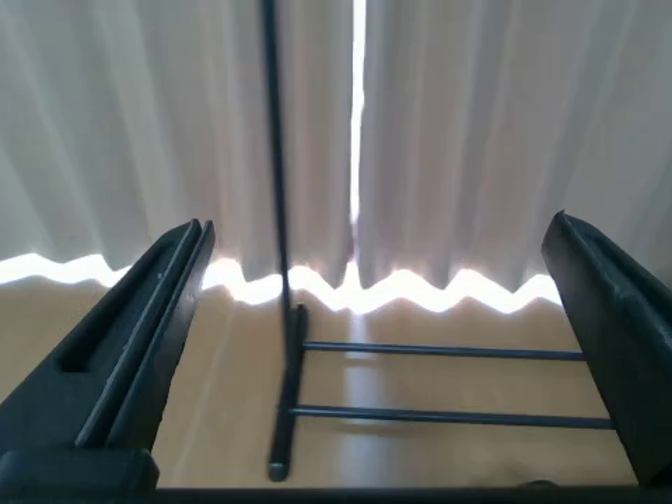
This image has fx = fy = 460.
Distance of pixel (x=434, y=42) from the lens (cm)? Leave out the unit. 79.7
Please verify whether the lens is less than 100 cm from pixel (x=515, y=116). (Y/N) Y.
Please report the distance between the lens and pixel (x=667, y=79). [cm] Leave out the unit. 78.7
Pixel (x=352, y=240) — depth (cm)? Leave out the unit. 103.8
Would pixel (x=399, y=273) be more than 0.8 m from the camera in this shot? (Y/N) Y.
